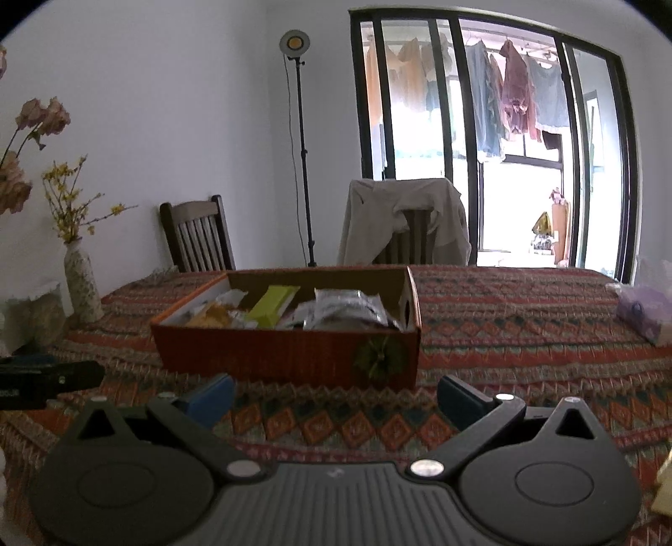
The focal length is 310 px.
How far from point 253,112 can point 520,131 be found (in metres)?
2.74

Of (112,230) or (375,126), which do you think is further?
(375,126)

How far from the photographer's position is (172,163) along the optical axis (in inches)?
38.38

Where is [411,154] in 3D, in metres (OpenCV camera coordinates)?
(0.518, -1.037, 1.956)

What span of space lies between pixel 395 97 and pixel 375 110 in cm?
20.2

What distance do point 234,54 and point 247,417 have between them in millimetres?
1844

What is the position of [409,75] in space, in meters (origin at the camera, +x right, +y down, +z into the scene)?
(0.544, -1.703, 1.831)

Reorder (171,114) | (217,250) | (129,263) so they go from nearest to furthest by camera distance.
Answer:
1. (129,263)
2. (171,114)
3. (217,250)

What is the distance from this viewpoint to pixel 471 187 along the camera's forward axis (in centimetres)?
190.4

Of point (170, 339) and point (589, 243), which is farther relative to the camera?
point (589, 243)

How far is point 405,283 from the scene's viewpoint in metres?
0.48

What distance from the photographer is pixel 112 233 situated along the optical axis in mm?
735

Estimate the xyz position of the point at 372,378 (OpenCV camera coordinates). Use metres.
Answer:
(0.037, 0.079, 0.322)

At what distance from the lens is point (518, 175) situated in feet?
10.02

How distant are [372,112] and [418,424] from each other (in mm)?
2152

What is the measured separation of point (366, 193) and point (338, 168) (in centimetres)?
80.8

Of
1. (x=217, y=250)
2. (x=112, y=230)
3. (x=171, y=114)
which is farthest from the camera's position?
(x=217, y=250)

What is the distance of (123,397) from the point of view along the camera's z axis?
316 millimetres

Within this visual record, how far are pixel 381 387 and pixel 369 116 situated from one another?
81.84 inches

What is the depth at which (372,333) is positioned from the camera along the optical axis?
0.30 m

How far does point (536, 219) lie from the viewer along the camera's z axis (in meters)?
3.22

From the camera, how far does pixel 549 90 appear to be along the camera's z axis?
195.9 cm
